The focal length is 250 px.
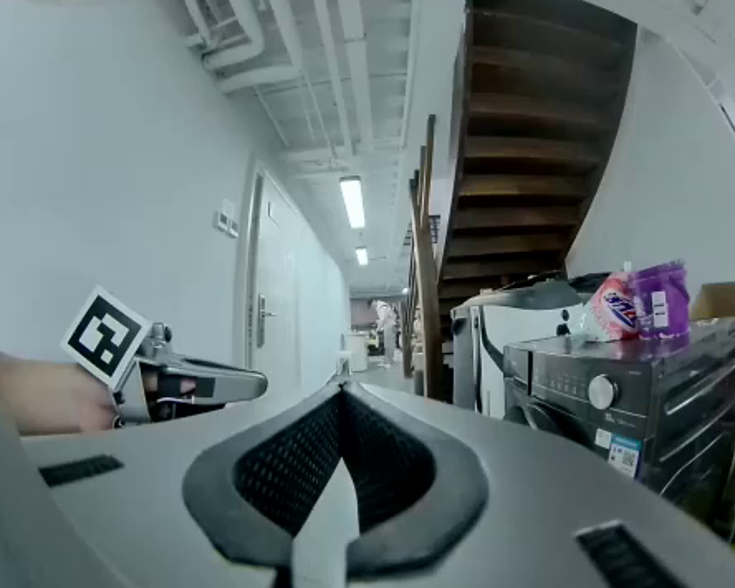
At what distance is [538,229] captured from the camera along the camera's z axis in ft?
6.378

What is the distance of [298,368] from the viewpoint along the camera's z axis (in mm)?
2341

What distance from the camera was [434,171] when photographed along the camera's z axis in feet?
6.754

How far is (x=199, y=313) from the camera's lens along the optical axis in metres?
0.997

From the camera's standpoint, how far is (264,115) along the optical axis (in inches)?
59.98

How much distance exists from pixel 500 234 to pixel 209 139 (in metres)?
2.216

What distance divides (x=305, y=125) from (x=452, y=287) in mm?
1945

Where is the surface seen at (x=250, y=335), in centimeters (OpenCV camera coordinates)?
(-68.9, 25.8, 139.7)

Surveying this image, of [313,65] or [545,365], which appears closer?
[545,365]

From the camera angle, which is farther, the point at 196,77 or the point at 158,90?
the point at 196,77

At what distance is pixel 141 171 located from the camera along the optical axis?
62.4 centimetres

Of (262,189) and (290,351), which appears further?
(290,351)

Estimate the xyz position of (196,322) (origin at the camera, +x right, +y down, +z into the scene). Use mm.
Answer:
(-760, 142, 976)

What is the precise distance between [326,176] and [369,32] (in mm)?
1344

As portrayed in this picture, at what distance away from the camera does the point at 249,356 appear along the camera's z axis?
1359mm

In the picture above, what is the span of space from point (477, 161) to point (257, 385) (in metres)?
1.767

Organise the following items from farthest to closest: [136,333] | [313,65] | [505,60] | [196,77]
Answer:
1. [313,65]
2. [505,60]
3. [196,77]
4. [136,333]

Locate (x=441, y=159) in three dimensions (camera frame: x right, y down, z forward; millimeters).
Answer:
(653, -1138, 1942)

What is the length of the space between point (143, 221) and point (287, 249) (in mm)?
1426

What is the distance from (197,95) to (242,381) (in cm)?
140.0

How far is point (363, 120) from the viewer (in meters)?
1.505

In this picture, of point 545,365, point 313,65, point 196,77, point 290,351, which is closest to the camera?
point 545,365

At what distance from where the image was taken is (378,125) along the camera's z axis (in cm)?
184.2
